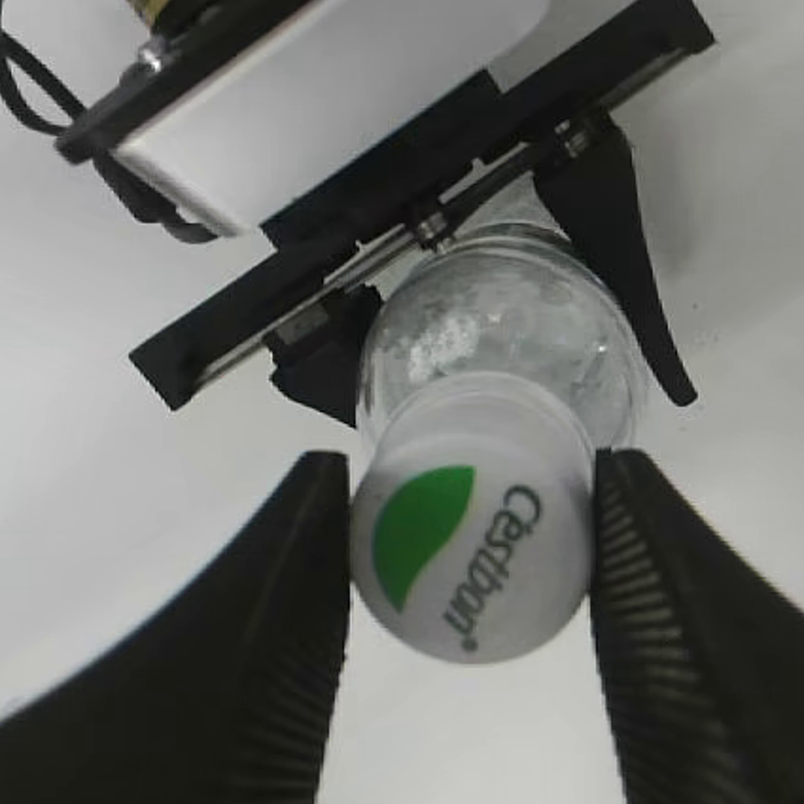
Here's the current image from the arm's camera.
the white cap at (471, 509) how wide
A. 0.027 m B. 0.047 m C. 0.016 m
A.
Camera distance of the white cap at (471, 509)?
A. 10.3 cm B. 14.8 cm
A.
